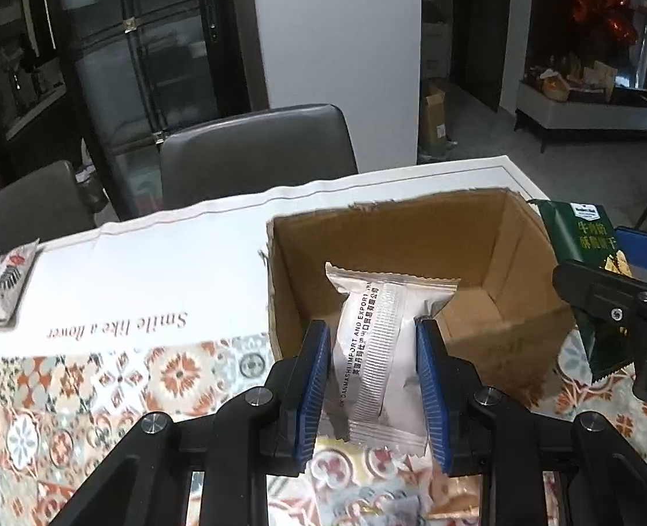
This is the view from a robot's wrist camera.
Q1. At what distance from the camera does the surface at [529, 50] appear?
a) 95.7cm b) 176.7cm c) 326.3cm
A1. b)

Q2. The surface at [446, 250] is less than 16cm from camera, true?
a) No b) Yes
A2. a)

Q3. whether the surface at [126, 29] is farther from the viewer than the surface at [502, 95]
a) No b) Yes
A3. a)

Q4. is the surface at [529, 99] further away than 300cm from cam
a) No b) Yes
A4. a)

